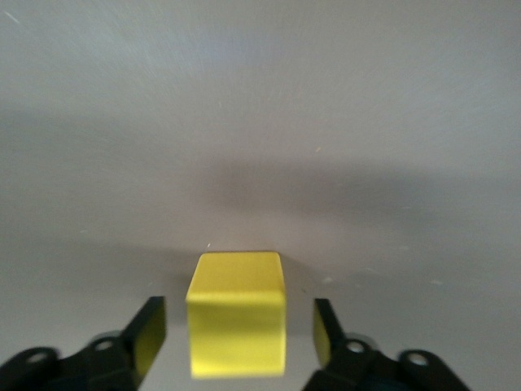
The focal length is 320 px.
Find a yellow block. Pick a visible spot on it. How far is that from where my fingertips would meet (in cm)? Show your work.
Where the fingertips would meet: at (241, 311), depth ≈ 16.4 cm
Yellow block: at (237, 324), depth ≈ 16.0 cm
Forward = object depth - fingertip depth = 16.0 - 16.4 = -0.4 cm
Right of the fingertips ≈ -0.2 cm
Down from the fingertips ≈ 0.5 cm
Distance = sqrt(forward^2 + right^2 + down^2) = sqrt((-0.4)^2 + (-0.2)^2 + 0.5^2) = 0.7 cm
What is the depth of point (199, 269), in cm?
18.3
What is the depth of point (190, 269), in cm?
20.8
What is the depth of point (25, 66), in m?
0.17
